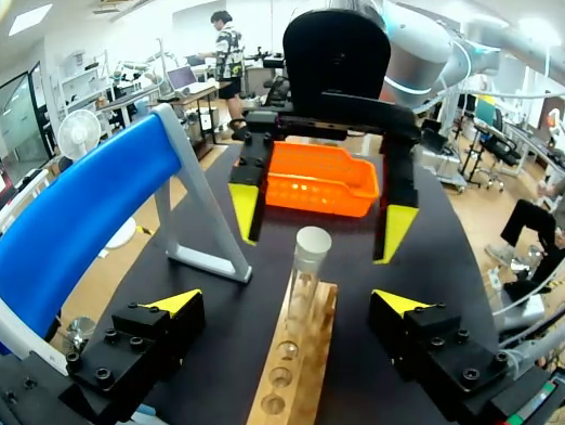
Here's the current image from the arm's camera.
the point at <446, 266> vs the point at <234, 71> closest ... the point at <446, 266>
distance from camera to the point at <458, 171> ... 1.998 metres
line length the point at <458, 171> to the point at <364, 364> ... 2.637 metres
closer to viewer the point at <364, 364> vs the point at <320, 211> ... the point at <364, 364>
the point at <457, 263> observed depth ... 0.362 metres
sensor-to-point at <217, 278> distance ... 0.362 metres
